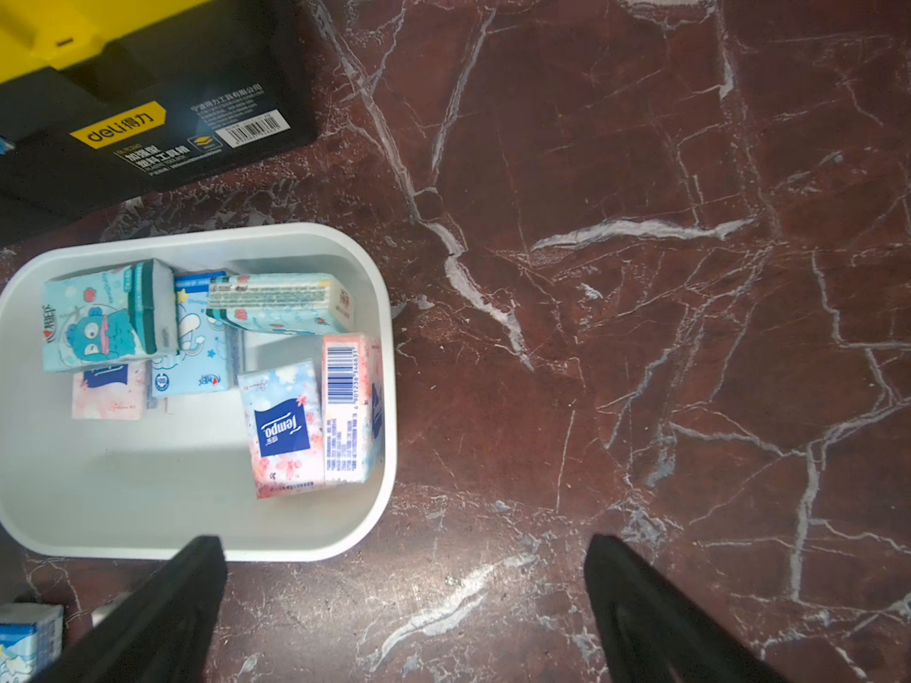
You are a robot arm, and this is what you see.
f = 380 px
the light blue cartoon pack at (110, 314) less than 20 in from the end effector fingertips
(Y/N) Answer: Y.
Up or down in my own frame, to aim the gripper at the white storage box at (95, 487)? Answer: Down.
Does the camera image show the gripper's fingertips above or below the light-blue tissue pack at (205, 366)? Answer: Below.
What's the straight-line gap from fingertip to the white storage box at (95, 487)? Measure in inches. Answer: Roughly 11 in.
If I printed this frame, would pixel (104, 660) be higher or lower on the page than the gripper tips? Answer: Lower.
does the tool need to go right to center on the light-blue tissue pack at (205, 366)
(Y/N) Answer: N.
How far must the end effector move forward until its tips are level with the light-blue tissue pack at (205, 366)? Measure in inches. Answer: Roughly 6 in.
